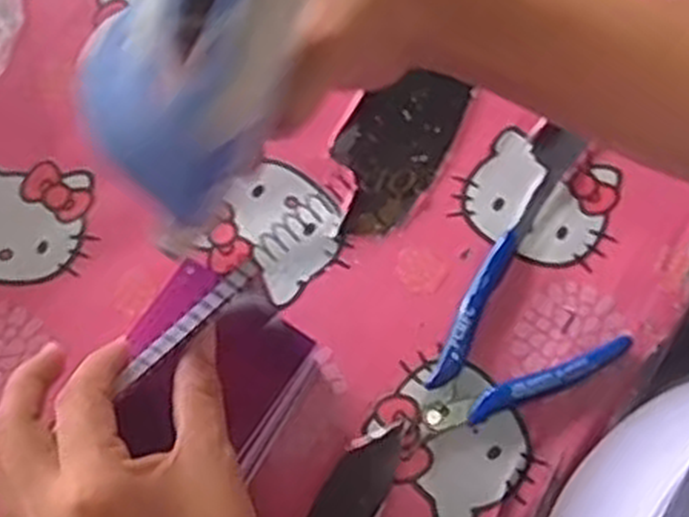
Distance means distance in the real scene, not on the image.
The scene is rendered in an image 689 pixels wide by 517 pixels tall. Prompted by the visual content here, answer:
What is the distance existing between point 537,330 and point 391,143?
0.134 m

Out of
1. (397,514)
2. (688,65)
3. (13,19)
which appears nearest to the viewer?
(688,65)

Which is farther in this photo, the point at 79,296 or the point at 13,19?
the point at 13,19

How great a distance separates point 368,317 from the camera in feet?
1.634

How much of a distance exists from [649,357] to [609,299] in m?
0.037

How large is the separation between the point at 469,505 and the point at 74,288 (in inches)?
9.56

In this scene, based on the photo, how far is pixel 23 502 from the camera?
1.066ft

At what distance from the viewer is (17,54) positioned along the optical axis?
55.8 cm

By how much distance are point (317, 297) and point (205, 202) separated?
194 mm

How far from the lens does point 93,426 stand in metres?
0.328

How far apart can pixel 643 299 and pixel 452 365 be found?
11.0 cm

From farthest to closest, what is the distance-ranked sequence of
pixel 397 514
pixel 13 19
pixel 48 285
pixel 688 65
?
pixel 13 19
pixel 48 285
pixel 397 514
pixel 688 65

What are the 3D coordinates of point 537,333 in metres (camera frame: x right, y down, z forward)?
(0.103, 0.040, 0.488)

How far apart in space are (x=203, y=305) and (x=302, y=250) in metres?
0.145

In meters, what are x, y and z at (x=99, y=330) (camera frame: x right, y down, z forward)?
(-0.132, 0.039, 0.498)

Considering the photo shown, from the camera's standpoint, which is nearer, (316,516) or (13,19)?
(316,516)

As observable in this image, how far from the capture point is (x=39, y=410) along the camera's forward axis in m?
0.346

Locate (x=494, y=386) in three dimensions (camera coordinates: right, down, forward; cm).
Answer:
(7.9, 6.7, 47.8)

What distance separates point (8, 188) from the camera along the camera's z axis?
531mm

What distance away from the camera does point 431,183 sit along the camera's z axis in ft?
1.702

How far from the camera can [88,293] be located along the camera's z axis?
1.666 ft

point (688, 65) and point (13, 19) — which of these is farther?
point (13, 19)

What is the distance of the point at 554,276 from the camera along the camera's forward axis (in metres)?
0.498
